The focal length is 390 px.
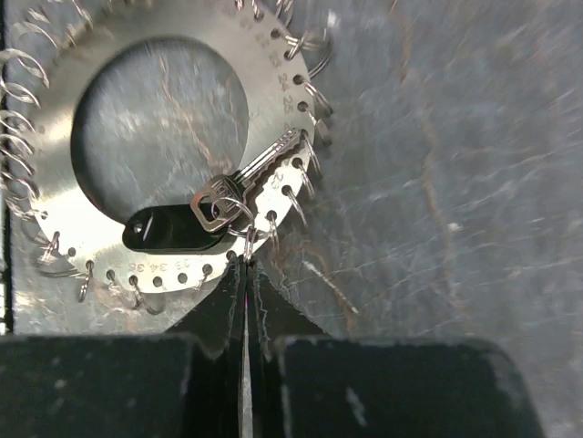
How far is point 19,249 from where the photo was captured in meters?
0.18

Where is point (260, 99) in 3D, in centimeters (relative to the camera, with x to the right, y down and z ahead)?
(-1.4, -5.2, 17.0)

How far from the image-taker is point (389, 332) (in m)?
0.18

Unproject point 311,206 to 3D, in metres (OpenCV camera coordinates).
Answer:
(0.009, -0.006, 0.179)

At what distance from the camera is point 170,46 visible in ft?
0.59

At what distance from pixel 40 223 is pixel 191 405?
7.24 inches

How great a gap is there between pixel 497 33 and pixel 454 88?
2.9cm

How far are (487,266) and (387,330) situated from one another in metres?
0.05

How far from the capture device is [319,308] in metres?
0.18

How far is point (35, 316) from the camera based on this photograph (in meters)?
0.18

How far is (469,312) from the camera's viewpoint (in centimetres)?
17.9

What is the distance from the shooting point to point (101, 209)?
18.1 cm

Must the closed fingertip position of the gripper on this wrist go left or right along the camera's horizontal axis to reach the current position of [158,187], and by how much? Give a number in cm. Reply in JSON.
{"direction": "left", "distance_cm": 4.6}

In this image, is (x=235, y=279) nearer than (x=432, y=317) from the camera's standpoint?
Yes

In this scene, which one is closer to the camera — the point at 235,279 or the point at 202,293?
the point at 235,279

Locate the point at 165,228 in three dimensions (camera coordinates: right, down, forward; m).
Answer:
(-0.054, 0.004, 0.165)

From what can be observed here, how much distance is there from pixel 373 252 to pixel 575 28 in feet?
0.40

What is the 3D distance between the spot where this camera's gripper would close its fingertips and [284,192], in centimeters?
3.5

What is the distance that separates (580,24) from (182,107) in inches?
6.75

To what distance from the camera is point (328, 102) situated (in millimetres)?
177

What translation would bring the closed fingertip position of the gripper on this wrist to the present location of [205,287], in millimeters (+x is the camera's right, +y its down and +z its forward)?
(-23, 15, 32)

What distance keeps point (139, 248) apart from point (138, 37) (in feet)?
0.32

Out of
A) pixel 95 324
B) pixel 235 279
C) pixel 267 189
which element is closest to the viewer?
pixel 235 279

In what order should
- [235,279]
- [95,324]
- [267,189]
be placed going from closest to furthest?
[235,279], [267,189], [95,324]

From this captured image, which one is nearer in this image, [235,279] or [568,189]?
[235,279]

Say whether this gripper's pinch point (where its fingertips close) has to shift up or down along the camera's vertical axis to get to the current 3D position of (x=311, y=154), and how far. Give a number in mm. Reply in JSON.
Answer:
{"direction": "up", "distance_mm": 44}

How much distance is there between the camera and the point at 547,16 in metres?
0.17
